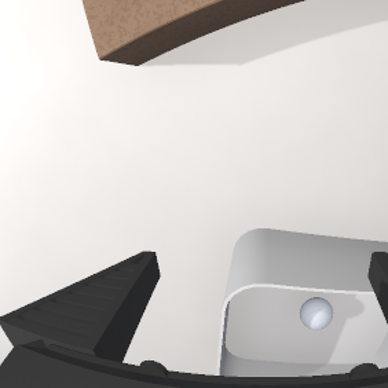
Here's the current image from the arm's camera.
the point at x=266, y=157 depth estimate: 0.213 m.
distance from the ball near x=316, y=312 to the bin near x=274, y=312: 0.047 m.
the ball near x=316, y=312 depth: 0.216 m.
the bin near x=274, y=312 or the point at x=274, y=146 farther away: The bin near x=274, y=312.
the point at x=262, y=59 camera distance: 0.191 m.
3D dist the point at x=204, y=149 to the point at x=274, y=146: 0.052 m.
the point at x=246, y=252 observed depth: 0.203 m.
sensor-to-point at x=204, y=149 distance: 0.222 m.
